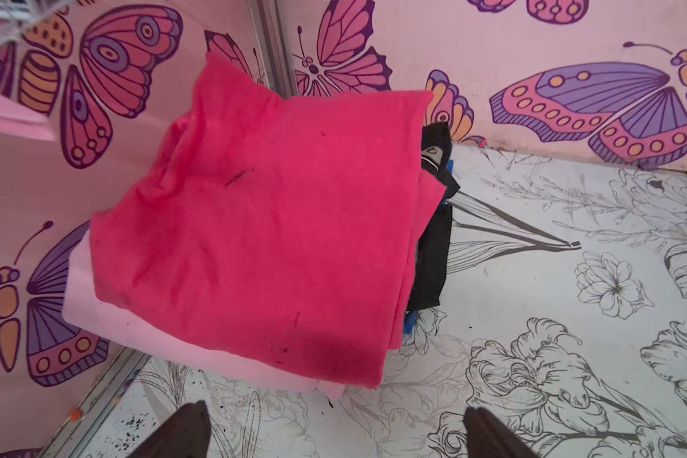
With respect to the fingers, the dark cloth t-shirt at x=432, y=256 is located on the right.
With the gripper as reference, the folded crimson cloth t-shirt at x=271, y=224 sits to the left.
From the lens, the folded crimson cloth t-shirt at x=271, y=224 is about 8.8 inches away.
The remaining forward travel before the fingers are even with the dark cloth t-shirt at x=432, y=256 is 7.1 inches.
